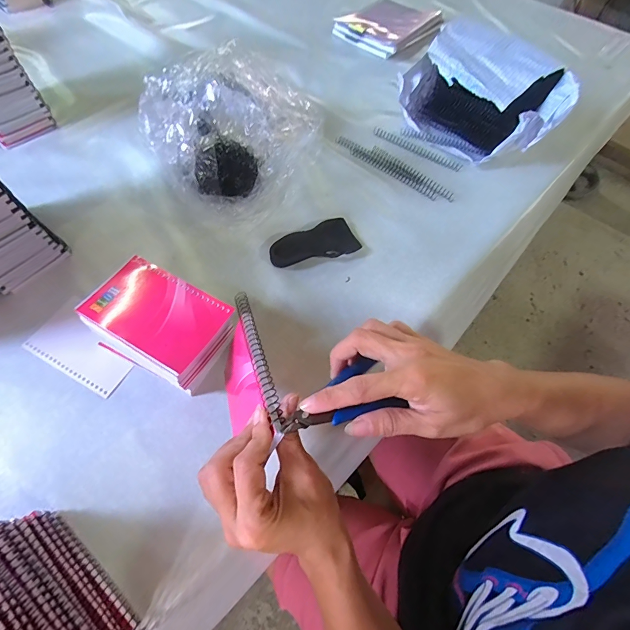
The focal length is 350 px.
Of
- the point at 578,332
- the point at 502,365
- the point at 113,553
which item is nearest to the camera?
the point at 502,365

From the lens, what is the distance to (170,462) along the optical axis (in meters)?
0.350

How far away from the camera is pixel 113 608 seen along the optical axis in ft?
0.926

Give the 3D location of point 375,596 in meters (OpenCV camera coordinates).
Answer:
(0.047, 0.217, 0.273)

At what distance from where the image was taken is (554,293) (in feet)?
4.578

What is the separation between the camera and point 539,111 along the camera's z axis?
513 millimetres

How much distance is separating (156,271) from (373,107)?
519 millimetres

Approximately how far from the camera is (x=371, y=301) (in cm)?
44.2

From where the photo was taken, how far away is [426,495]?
471 millimetres

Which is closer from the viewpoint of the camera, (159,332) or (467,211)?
(159,332)

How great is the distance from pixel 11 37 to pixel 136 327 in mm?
810

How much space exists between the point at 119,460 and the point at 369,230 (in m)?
0.405

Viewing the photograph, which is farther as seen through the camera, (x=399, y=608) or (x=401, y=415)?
(x=399, y=608)

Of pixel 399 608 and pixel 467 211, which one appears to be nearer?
pixel 399 608

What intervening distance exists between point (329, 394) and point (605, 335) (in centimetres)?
150.1

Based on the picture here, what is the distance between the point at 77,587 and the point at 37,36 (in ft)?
3.169

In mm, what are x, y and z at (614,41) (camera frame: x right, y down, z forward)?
(652, -596, 767)

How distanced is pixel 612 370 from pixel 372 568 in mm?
1277

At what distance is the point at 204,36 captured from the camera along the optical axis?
783 mm

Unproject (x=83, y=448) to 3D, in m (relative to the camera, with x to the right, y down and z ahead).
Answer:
(-0.232, 0.134, 0.353)

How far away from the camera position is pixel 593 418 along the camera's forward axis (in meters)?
0.282

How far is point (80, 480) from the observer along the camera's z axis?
0.338 m

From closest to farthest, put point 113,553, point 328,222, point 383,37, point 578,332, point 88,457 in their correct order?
point 113,553 → point 88,457 → point 328,222 → point 383,37 → point 578,332
